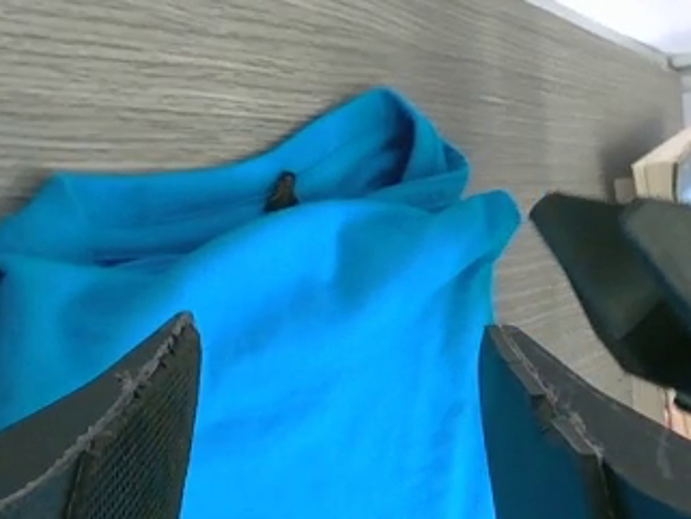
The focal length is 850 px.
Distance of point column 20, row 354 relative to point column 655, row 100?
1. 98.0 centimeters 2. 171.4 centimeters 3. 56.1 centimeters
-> 3
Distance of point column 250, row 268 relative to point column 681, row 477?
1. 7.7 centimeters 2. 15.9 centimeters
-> 2
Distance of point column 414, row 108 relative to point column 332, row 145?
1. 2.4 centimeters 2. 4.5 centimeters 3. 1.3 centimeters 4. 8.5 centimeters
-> 2
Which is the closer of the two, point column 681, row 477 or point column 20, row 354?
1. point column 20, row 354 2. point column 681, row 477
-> 2
